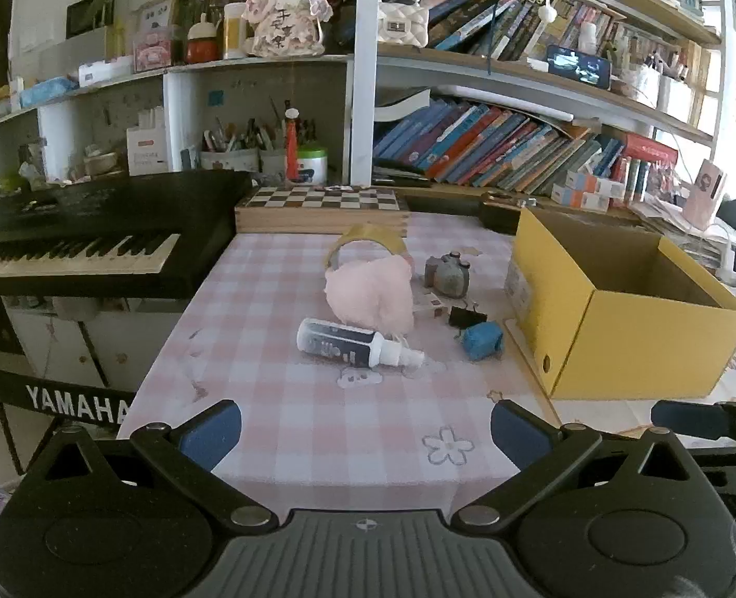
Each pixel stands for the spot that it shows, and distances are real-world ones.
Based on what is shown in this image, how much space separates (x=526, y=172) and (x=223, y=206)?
65.7cm

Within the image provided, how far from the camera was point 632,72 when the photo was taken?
602mm

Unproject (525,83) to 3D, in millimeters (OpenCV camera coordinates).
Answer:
(341, -470, 704)

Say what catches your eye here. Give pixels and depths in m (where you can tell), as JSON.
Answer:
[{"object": "fluffy pink ball", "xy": [371, 293], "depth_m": 0.364}, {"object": "crumpled blue packet", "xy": [480, 341], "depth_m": 0.369}, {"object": "black binder clip", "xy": [466, 316], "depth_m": 0.417}, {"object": "clear spray bottle", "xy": [350, 343]}, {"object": "open yellow cardboard box", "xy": [655, 350], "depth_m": 0.288}, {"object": "pink-checked tabletop", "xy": [296, 423], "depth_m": 0.295}]

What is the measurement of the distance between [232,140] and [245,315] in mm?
578

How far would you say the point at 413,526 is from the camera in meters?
0.06

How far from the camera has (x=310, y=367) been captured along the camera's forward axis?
0.35m

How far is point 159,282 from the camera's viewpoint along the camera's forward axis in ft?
1.57

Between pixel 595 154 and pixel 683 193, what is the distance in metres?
0.31

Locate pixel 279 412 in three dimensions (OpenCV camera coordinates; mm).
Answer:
(-72, 93, 303)

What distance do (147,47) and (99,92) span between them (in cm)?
33.3

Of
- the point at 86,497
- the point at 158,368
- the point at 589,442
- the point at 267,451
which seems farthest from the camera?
the point at 158,368

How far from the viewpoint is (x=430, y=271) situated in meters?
0.48

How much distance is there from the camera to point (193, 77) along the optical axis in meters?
0.76

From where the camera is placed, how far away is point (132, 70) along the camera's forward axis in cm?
65.8

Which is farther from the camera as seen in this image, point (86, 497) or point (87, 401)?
point (87, 401)

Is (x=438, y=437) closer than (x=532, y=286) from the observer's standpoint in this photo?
Yes

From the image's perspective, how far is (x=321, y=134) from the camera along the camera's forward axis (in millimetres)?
904
